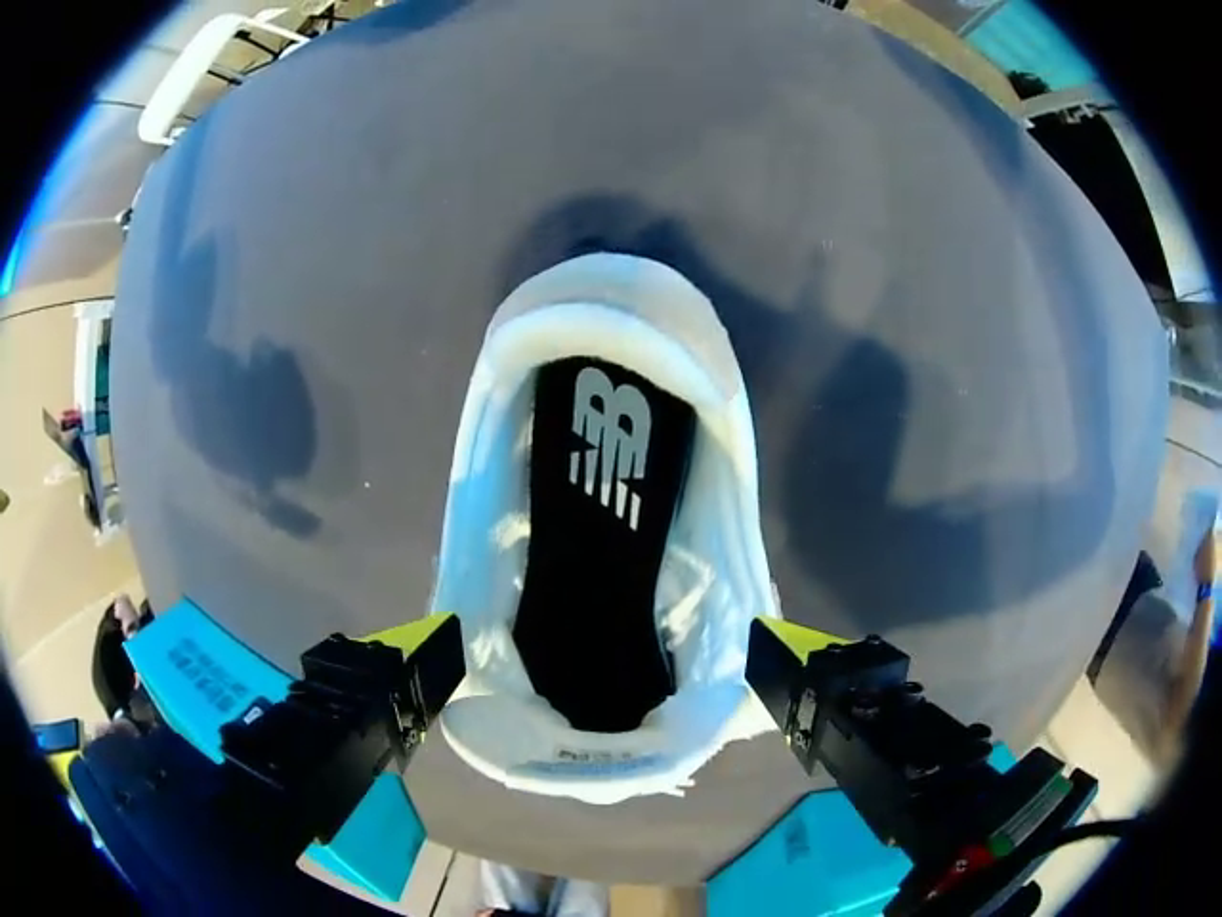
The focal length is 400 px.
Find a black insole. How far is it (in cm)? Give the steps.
Pixel: (594, 572)
Endpoints: (529, 539), (663, 551)
Size in the image = sqrt((663 - 529)^2 + (551 - 539)^2) = 135 px
Actual size: about 5.1 cm
Distance from the camera = focal length * actual size / size in the image = 400 * 5.1 / 135 = 15.1 cm
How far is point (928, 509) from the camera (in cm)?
18.2
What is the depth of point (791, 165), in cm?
14.6
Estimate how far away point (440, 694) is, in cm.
8.7
